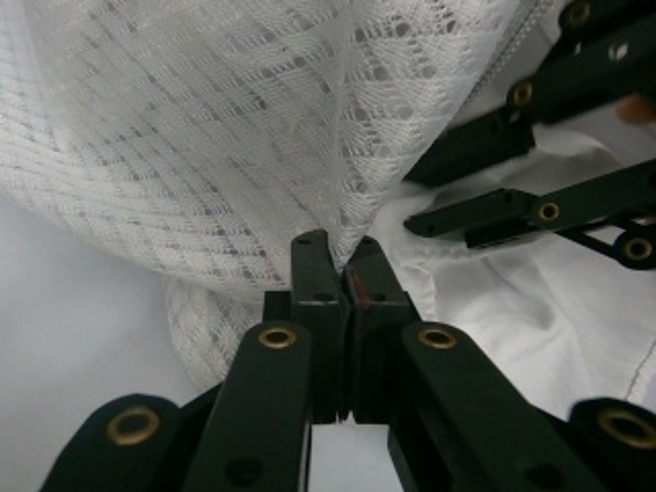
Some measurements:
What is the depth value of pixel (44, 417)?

That's 13.3 cm.

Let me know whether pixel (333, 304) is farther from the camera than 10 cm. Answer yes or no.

No

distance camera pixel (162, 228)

Around 11.8 cm.

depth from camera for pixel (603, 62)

Roughly 12.2 cm.

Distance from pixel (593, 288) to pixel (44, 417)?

Best guess: 20.1 cm.

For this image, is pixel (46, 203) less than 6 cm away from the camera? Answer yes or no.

No

